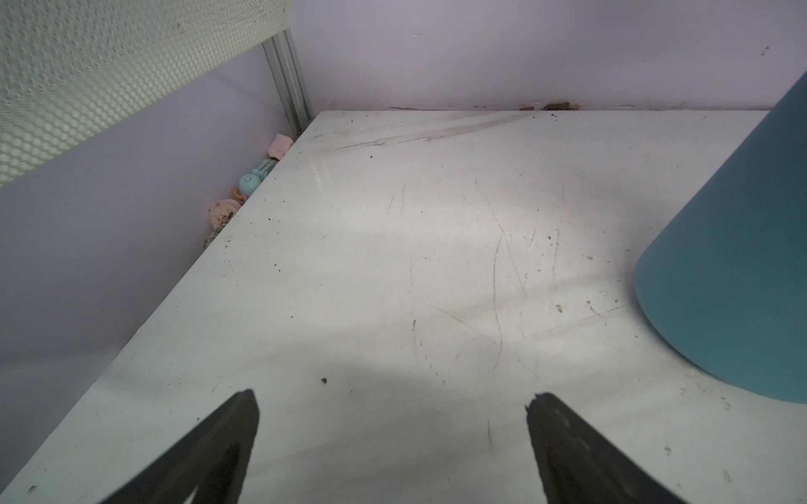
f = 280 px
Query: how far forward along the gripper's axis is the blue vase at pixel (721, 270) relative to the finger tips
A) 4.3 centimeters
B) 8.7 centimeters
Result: A
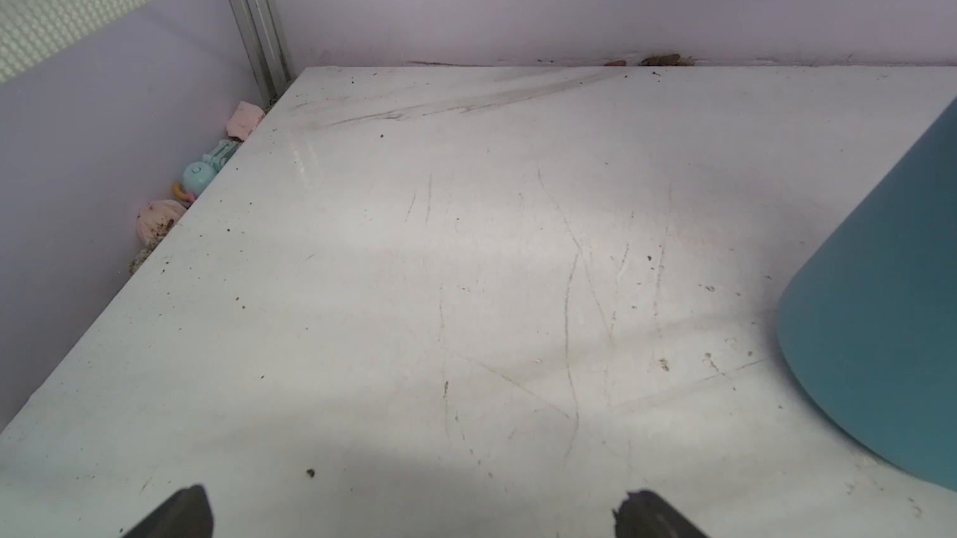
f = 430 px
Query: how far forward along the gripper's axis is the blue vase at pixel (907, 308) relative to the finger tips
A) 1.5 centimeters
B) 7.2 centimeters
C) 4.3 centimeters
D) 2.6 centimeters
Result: C
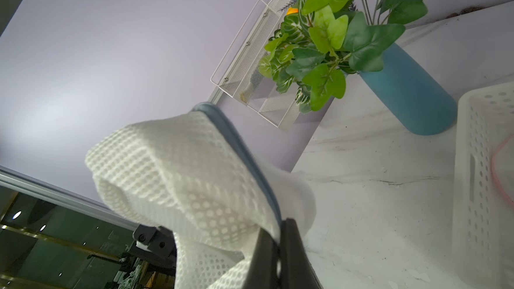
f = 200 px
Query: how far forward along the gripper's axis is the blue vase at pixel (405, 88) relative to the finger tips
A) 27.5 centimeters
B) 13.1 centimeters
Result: A
